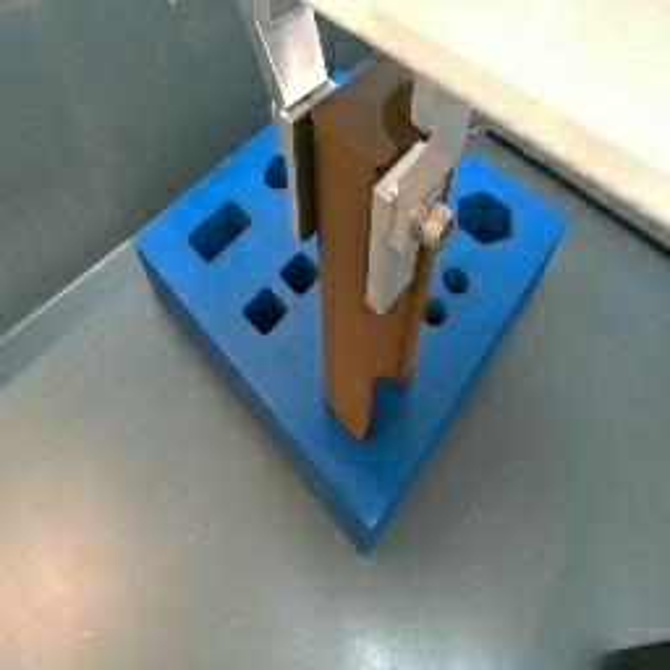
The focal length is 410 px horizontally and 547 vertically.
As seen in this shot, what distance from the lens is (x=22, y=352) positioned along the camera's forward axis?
31.4cm

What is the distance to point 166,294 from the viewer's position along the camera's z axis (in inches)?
11.79

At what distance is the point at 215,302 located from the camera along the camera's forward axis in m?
0.269

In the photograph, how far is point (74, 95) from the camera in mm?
301

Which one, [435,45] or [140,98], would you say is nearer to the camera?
[435,45]

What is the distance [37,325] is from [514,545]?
0.370 m

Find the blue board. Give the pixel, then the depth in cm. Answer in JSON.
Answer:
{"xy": [263, 393], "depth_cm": 23.9}

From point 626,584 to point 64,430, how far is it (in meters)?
0.369

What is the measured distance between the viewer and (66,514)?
0.260 metres

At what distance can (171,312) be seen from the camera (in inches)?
12.64

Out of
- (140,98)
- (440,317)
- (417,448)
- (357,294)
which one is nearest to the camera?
(357,294)

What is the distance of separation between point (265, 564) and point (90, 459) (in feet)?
0.439

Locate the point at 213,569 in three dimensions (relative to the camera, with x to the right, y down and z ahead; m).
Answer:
(-0.069, 0.106, 0.245)

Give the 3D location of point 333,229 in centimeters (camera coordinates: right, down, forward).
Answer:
(0.2, -2.7, 14.1)

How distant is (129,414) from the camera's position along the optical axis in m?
0.289

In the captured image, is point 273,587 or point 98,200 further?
point 98,200

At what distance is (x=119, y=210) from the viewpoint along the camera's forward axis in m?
0.352

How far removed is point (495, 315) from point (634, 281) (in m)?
0.164
